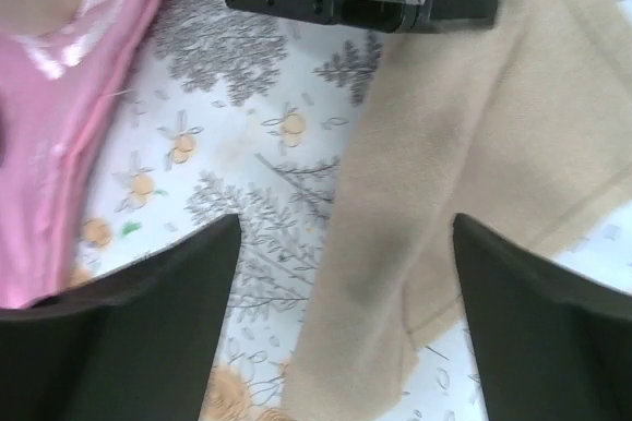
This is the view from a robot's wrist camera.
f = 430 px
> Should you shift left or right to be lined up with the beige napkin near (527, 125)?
right
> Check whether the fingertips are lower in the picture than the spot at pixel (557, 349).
no
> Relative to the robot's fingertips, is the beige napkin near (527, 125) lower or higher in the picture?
higher
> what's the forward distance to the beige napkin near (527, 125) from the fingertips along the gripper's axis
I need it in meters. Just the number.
0.054
